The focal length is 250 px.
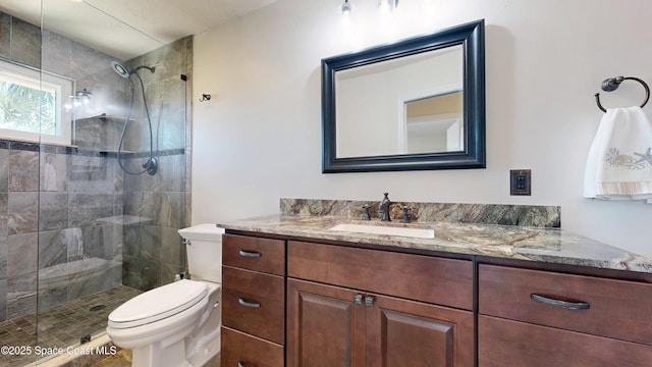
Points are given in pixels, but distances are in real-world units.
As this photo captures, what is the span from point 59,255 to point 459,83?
3250 millimetres

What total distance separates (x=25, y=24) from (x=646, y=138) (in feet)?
13.1

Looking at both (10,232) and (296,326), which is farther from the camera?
(10,232)

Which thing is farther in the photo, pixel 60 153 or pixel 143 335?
pixel 60 153

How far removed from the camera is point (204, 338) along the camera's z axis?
165cm

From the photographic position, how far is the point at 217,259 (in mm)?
1728

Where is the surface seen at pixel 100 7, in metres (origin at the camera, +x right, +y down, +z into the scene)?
(-1.77, -1.38, 1.96)

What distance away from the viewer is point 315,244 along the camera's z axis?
106 centimetres

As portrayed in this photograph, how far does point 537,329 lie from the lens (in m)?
0.71

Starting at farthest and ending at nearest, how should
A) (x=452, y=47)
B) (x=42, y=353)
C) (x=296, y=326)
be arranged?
1. (x=42, y=353)
2. (x=452, y=47)
3. (x=296, y=326)

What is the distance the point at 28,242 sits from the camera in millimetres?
2031

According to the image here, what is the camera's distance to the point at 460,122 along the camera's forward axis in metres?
1.31

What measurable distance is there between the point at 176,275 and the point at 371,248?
75.6 inches

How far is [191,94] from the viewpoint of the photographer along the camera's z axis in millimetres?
2270

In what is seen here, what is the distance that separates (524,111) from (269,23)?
176cm

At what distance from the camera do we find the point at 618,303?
65 cm

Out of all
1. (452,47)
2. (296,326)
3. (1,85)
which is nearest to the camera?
(296,326)

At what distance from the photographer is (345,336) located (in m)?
0.98

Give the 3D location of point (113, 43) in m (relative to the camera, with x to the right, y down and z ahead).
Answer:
(-1.95, -1.29, 2.29)

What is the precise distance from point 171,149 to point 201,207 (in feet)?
2.13

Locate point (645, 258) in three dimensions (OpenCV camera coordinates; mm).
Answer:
(826, 194, 646)

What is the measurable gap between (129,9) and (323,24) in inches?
62.1

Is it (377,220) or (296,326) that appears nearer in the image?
(296,326)
